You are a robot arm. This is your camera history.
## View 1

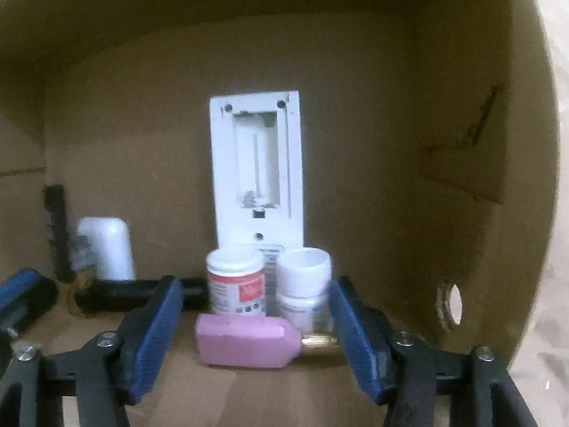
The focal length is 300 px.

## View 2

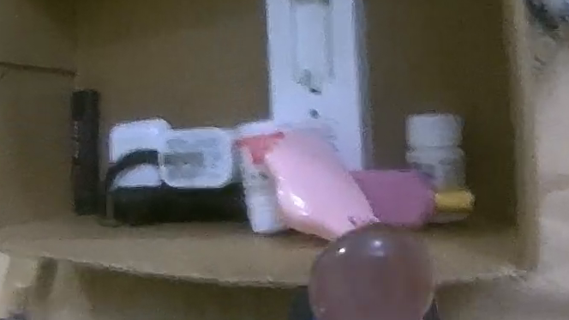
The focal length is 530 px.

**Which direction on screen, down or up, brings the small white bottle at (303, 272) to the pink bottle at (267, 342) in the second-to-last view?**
down

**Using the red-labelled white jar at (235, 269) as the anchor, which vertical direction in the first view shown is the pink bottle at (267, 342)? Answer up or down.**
down

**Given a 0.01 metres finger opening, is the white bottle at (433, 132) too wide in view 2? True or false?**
true

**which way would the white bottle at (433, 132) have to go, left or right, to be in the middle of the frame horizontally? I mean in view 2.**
left

